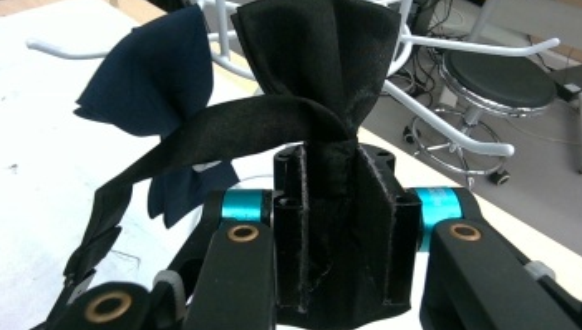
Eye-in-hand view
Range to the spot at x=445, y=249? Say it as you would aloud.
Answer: Six centimetres.
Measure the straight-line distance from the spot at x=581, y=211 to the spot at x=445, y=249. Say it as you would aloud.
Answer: One hundred fifty-eight centimetres.
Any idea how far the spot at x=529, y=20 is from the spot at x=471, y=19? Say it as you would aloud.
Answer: Eighty-seven centimetres.
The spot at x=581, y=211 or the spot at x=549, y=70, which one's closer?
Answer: The spot at x=581, y=211.
